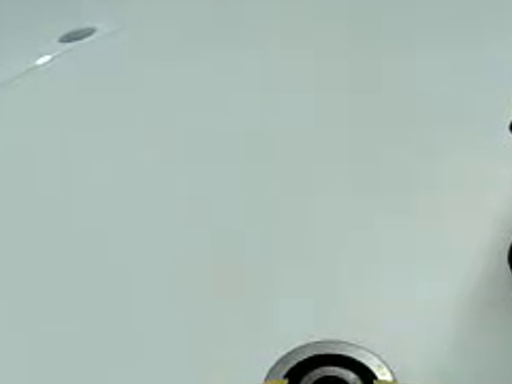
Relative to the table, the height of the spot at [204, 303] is 0.0 cm.
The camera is 14.7 cm above the table.
